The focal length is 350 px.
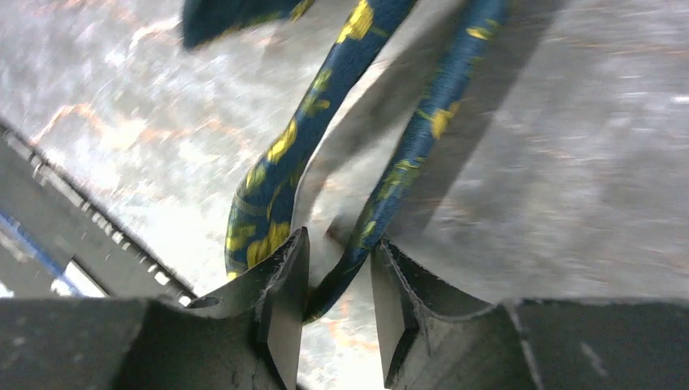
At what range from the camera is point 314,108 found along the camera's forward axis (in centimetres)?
12.6

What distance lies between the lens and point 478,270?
0.463ft

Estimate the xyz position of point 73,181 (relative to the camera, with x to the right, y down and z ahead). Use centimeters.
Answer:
(-17.6, -1.0, 22.7)

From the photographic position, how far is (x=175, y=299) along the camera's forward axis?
207 millimetres

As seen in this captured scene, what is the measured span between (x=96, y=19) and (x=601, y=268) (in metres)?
0.275

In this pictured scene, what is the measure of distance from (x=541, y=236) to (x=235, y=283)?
111 millimetres

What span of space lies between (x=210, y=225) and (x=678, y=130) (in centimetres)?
19.8

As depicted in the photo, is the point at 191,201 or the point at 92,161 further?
the point at 92,161

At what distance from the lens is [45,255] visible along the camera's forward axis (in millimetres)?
249

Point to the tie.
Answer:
(284, 146)

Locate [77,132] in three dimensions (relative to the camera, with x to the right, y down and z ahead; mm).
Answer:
(-167, -40, 219)

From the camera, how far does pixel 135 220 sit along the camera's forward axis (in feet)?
0.692

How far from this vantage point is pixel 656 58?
0.111 meters

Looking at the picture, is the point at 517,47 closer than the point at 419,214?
Yes

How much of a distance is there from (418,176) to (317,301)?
7.1 cm

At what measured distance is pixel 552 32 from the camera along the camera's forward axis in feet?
0.394

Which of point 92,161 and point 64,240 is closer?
point 92,161

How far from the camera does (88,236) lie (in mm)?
229
